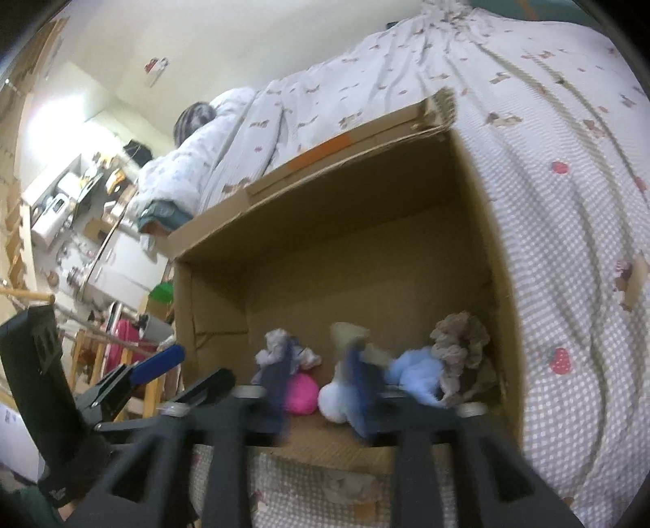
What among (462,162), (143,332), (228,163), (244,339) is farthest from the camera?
(143,332)

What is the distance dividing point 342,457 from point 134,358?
1.71 meters

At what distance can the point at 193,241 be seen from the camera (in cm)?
26.7

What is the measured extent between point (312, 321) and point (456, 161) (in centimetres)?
19.8

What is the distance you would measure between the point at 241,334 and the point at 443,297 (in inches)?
9.27

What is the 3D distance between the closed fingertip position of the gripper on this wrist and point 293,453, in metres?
0.09

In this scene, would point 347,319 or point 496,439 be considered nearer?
point 496,439

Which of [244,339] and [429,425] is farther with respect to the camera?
[244,339]

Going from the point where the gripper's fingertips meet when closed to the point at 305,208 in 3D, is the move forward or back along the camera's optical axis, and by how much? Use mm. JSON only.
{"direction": "forward", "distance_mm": 53}

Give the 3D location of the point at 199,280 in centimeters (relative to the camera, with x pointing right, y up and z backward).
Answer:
(-14.1, 0.2, -26.2)

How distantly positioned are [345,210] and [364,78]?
28.10 inches

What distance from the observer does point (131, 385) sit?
0.480ft

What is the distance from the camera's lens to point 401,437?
0.06 meters

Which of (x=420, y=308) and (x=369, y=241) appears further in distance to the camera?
(x=369, y=241)

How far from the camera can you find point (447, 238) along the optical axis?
0.636ft

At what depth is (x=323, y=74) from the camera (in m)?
0.73

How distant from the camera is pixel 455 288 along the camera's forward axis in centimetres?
18.7

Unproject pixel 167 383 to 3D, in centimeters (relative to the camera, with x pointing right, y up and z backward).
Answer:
(-106.1, -69.4, -136.1)

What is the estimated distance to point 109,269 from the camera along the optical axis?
1808 millimetres

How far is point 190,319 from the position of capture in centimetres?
24.1

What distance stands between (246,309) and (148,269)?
8.696 ft

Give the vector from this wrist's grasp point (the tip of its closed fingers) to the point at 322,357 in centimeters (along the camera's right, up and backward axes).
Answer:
(-0.1, -3.9, -11.4)

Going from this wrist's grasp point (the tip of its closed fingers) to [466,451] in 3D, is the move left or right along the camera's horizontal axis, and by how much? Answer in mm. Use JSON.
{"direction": "right", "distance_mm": 42}

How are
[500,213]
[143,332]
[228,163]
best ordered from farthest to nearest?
[143,332]
[228,163]
[500,213]

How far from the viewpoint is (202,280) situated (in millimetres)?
266

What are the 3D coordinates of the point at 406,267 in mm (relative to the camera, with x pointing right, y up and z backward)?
(74, 13, -212)

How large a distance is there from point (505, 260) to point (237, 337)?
287mm
